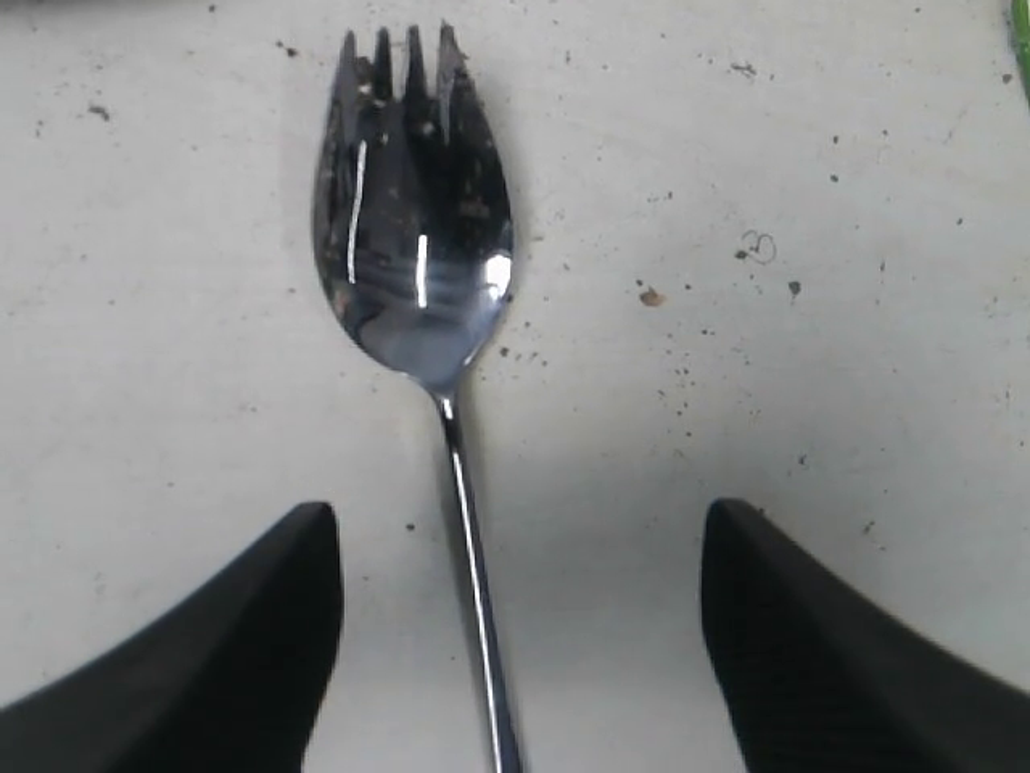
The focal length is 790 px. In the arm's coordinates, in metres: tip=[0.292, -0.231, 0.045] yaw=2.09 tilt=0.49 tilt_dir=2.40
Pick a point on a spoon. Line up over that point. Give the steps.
Spoon: pixel (412, 213)
Going straight down, the gripper lands at: (414, 461)
Error right in the image ≈ -0.003 m
Error up in the image ≈ 0.050 m
Image right, in the arm's axes = (cos(yaw), sin(yaw)) = (cos(2.09), sin(2.09)) = (-0.496, 0.868)
Image up, in the arm's axes = (-sin(yaw), cos(yaw)) = (-0.868, -0.496)
Move = error right · image right + error up · image up = -0.003 · (-0.496, 0.868) + 0.050 · (-0.868, -0.496) = (-0.042, -0.027) m
Goal = tip + move = (0.292, -0.231) + (-0.042, -0.027) = (0.250, -0.258) m
Length of the move = √((-0.042)² + (-0.027)²) = 0.050 m
Lined up before the move (within 0.02 m)? 0.050 ≥ 0.02, so no
